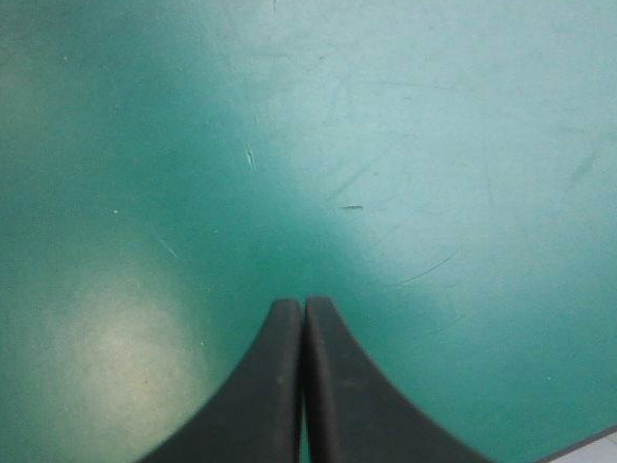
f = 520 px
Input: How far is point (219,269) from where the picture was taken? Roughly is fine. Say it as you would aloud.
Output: twenty-three centimetres
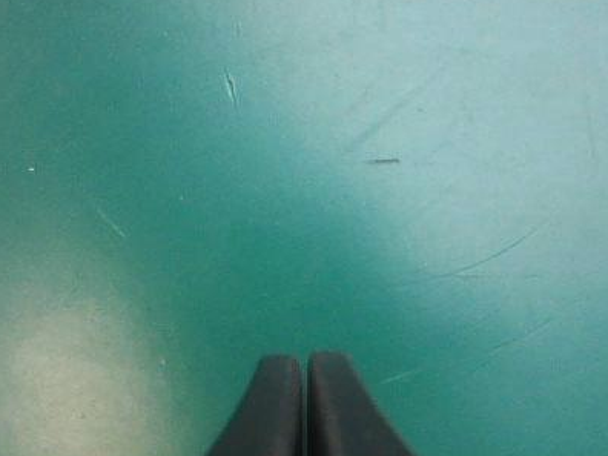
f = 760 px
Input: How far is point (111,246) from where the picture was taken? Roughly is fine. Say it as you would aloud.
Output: twenty-three centimetres
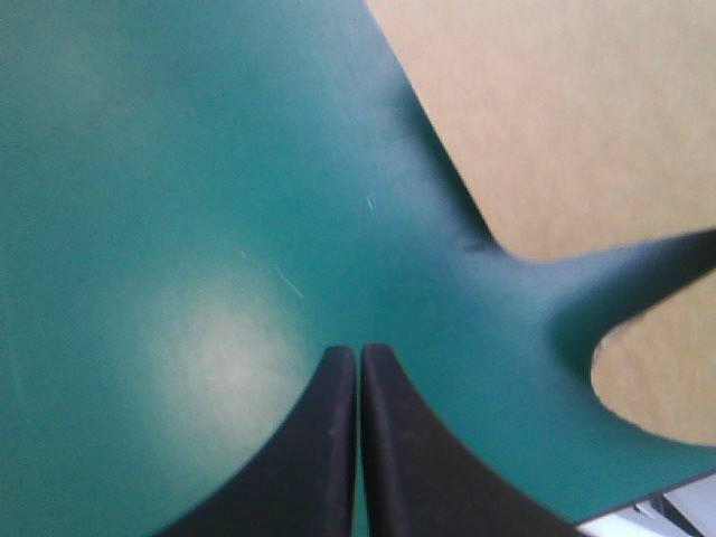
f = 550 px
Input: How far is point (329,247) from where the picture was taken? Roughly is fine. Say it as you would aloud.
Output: twenty-five centimetres
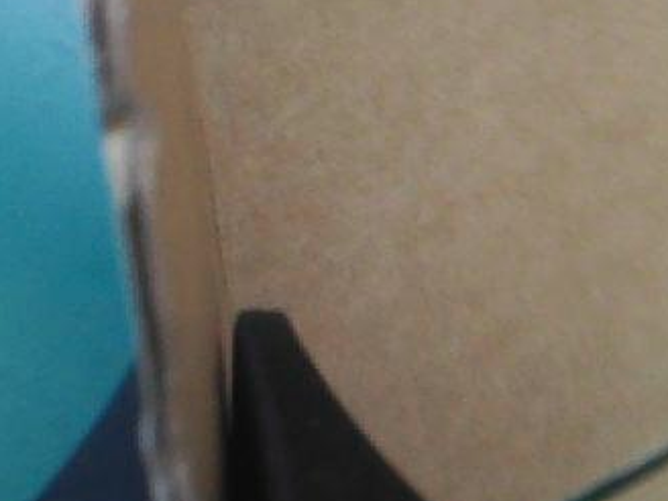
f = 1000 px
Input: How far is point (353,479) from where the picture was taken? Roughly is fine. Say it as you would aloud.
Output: eight centimetres
